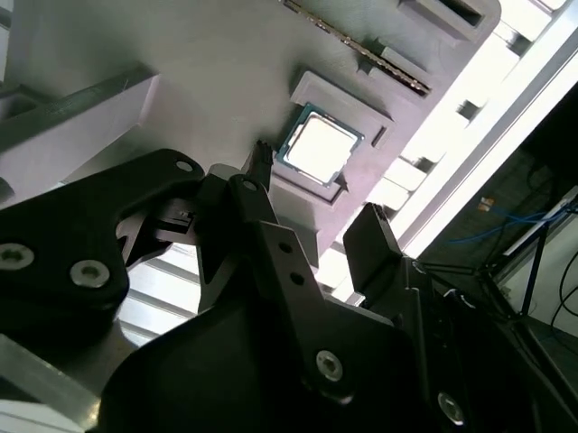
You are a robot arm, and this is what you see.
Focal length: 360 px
1. Pixel <445, 316> from the cpu at <319, 143>, distance?
12.4 cm.
2. Quick sanity check: pixel <192, 225> more than 4 cm out from the camera? Write 1 for yes and 0 for no.
1
3. Which one is deeper in the image, the cpu at <319, 143> or pixel <207, 329>?
The cpu at <319, 143>.
4. For this image, determine the depth of pixel <453, 203>.
24.0 cm.
5. Report the depth value at pixel <293, 329>.
6.7 cm.
